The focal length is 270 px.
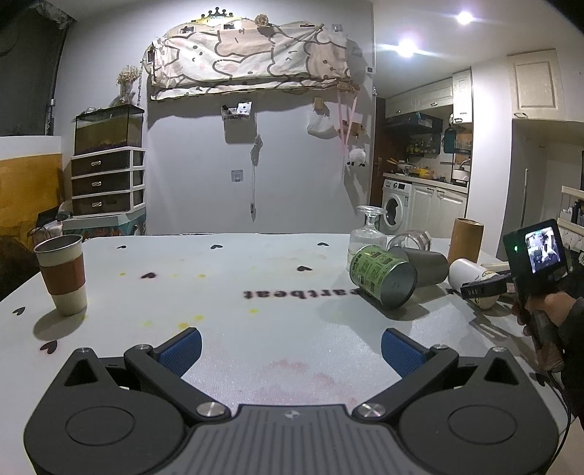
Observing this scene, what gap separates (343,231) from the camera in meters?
1.33

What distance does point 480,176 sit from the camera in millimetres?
1566

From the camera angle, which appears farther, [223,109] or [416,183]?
[416,183]

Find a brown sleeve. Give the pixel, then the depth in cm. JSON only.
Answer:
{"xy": [63, 274], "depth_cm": 26.0}

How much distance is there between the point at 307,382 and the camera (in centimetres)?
23.4

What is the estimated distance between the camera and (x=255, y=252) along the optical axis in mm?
566

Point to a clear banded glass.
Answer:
(411, 239)

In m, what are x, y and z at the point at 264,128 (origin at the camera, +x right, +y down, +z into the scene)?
(-0.122, -0.623, 1.112)

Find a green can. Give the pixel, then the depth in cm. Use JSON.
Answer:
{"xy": [381, 280], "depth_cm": 34.2}

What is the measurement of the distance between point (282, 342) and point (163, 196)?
1133 millimetres

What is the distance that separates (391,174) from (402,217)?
584 millimetres

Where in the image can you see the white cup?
(471, 276)

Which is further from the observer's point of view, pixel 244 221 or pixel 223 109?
pixel 244 221

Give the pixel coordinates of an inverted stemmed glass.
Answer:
(368, 234)

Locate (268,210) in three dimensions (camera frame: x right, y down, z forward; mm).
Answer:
(-106, -262, 1258)

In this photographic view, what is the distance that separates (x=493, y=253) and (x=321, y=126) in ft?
4.63

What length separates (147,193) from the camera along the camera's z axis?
114.0 centimetres

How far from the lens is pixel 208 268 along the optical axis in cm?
47.3

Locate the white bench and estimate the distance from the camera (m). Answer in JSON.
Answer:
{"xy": [226, 292], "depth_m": 0.390}

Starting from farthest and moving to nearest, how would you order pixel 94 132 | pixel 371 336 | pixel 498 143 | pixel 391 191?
pixel 391 191
pixel 498 143
pixel 94 132
pixel 371 336

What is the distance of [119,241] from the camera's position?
598mm

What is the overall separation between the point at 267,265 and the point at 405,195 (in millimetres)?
2609

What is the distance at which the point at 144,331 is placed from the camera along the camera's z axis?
0.28m
